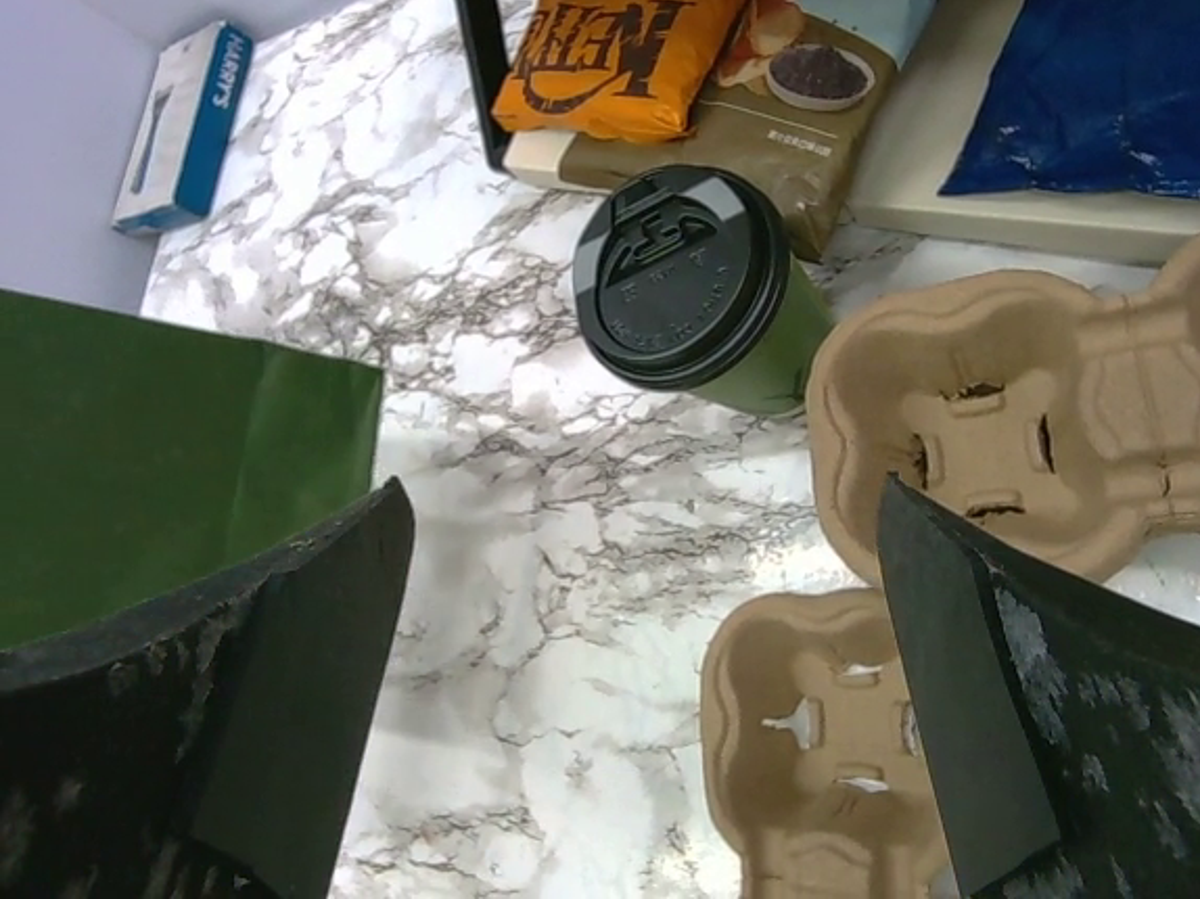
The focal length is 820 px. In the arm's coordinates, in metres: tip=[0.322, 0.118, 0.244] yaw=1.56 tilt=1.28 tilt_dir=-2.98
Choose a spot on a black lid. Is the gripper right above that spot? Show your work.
Black lid: at (680, 272)
Going straight down, the gripper lands at: (941, 621)
Gap right in the image ≈ -0.052 m
Gap up in the image ≈ 0.118 m
Image right, in the arm's axes = (cos(yaw), sin(yaw)) = (cos(1.56), sin(1.56)) = (0.011, 1.000)
Image up, in the arm's axes = (-sin(yaw), cos(yaw)) = (-1.000, 0.011)
Move = gap right × image right + gap up × image up = -0.052 × (0.011, 1.000) + 0.118 × (-1.000, 0.011) = (-0.119, -0.051) m
Target = tip + move = (0.322, 0.118) + (-0.119, -0.051) = (0.203, 0.067) m
Distance to move = √((-0.119)² + (-0.051)²) = 0.129 m
Lined up (within 0.02 m)? 0.129 ≥ 0.02, so no
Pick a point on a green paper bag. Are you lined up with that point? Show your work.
Green paper bag: at (170, 450)
Going straight down, the gripper lands at: (941, 621)
Gap right in the image ≈ -0.214 m
Gap up in the image ≈ 0.053 m
Image right, in the arm's axes = (cos(yaw), sin(yaw)) = (cos(1.56), sin(1.56)) = (0.011, 1.000)
Image up, in the arm's axes = (-sin(yaw), cos(yaw)) = (-1.000, 0.011)
Move = gap right × image right + gap up × image up = -0.214 × (0.011, 1.000) + 0.053 × (-1.000, 0.011) = (-0.055, -0.213) m
Target = tip + move = (0.322, 0.118) + (-0.055, -0.213) = (0.267, -0.095) m
Distance to move = √((-0.055)² + (-0.213)²) = 0.220 m
Lined up (within 0.02 m)? 0.220 ≥ 0.02, so no
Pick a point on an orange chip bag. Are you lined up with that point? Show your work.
Orange chip bag: at (638, 9)
Going straight down, the gripper lands at: (941, 621)
Gap right in the image ≈ -0.091 m
Gap up in the image ≈ 0.295 m
Image right, in the arm's axes = (cos(yaw), sin(yaw)) = (cos(1.56), sin(1.56)) = (0.011, 1.000)
Image up, in the arm's axes = (-sin(yaw), cos(yaw)) = (-1.000, 0.011)
Move = gap right × image right + gap up × image up = -0.091 × (0.011, 1.000) + 0.295 × (-1.000, 0.011) = (-0.296, -0.088) m
Target = tip + move = (0.322, 0.118) + (-0.296, -0.088) = (0.026, 0.030) m
Distance to move = √((-0.296)² + (-0.088)²) = 0.309 m
Lined up (within 0.02 m)? 0.309 ≥ 0.02, so no
